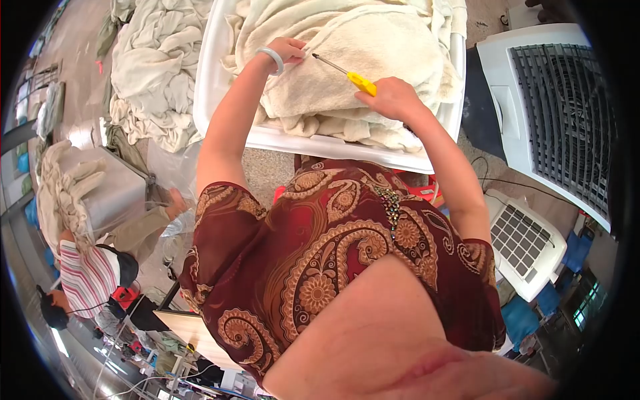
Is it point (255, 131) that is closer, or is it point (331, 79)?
point (331, 79)

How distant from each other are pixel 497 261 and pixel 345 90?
1.437m

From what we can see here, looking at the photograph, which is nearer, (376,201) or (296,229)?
(296,229)

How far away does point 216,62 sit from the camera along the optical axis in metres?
0.451

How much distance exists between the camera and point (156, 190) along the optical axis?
4.710ft

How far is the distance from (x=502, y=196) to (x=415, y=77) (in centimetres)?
158.2

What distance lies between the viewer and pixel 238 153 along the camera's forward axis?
12.18 inches

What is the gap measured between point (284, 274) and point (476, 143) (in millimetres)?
1568

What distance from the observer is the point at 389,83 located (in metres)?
0.276

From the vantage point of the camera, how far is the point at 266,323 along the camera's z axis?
0.444ft

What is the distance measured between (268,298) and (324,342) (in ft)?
0.192

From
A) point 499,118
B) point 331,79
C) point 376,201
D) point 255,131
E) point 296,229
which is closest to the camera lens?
point 296,229

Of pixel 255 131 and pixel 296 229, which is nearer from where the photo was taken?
pixel 296 229

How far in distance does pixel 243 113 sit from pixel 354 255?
0.264 metres

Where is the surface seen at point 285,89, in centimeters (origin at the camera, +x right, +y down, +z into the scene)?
(-5.8, -22.7, 41.9)

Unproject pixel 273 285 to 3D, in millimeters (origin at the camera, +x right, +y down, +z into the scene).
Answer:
(-32, 80, 158)

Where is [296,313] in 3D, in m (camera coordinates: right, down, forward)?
(-0.012, 0.099, 0.142)

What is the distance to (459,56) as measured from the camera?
0.401 meters

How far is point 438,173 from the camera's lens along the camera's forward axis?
0.282 m

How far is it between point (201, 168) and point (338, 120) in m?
0.401

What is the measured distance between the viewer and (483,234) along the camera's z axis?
0.668 feet

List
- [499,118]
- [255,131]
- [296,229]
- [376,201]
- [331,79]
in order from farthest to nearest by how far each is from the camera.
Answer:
[499,118] → [255,131] → [331,79] → [376,201] → [296,229]

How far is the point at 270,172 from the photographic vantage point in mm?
1367
